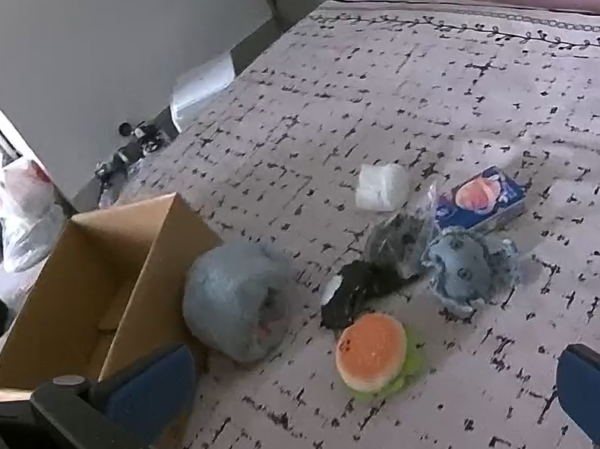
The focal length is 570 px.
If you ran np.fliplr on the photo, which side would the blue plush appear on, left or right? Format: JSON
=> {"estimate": "left"}
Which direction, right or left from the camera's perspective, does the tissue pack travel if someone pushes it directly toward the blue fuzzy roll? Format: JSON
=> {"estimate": "left"}
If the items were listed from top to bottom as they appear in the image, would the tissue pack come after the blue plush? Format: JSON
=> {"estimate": "no"}
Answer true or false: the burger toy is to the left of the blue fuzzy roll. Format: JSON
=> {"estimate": "false"}
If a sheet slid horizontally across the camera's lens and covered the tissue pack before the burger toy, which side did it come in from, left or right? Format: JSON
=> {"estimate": "right"}
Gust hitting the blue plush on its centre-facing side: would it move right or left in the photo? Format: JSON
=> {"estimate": "right"}
